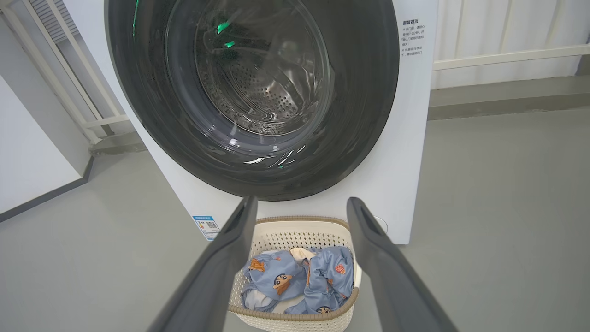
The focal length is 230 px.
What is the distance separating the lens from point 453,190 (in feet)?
2.26

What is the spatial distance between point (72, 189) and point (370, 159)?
165.7cm

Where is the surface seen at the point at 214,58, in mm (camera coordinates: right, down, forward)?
(-148, -198, 416)

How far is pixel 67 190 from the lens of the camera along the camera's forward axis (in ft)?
4.09

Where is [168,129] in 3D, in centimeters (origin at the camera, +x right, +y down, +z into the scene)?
(-25.6, -7.4, 45.7)

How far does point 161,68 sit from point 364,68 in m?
0.35

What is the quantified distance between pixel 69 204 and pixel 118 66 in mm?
1162

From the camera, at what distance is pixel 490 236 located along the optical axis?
0.54 m

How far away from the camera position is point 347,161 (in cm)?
39.9

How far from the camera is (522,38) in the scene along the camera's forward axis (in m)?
0.93

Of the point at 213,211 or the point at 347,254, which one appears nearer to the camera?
the point at 347,254

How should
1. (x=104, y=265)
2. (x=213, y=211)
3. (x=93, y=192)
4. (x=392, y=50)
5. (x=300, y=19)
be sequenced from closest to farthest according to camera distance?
(x=392, y=50)
(x=300, y=19)
(x=213, y=211)
(x=104, y=265)
(x=93, y=192)

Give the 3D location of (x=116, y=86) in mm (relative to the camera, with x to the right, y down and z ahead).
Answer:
(-350, -158, 437)

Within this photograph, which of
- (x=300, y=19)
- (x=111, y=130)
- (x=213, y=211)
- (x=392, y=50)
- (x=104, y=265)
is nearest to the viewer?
(x=392, y=50)

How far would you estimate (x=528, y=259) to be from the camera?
1.560ft

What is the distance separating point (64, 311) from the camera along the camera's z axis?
59.1 centimetres

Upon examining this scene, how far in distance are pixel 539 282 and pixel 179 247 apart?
914mm

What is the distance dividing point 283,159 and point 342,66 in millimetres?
198

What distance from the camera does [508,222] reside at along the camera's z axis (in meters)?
0.56

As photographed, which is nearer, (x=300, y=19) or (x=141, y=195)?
(x=300, y=19)

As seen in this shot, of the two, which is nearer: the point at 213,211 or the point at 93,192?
the point at 213,211

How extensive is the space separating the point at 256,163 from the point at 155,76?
0.805ft

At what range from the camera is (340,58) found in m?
0.33
